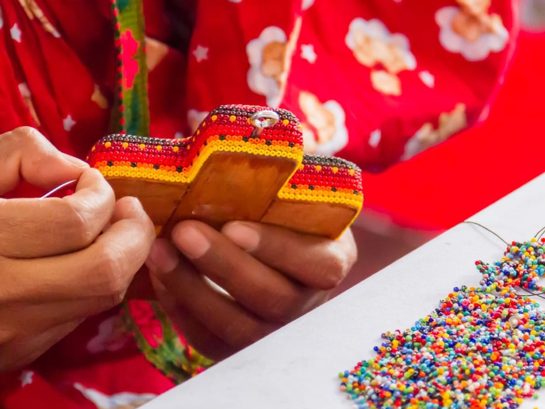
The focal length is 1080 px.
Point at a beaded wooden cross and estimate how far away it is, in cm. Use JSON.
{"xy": [234, 173], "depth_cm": 41.4}
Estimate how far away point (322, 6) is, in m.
0.582
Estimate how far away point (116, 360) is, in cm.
49.7
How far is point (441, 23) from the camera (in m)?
0.609
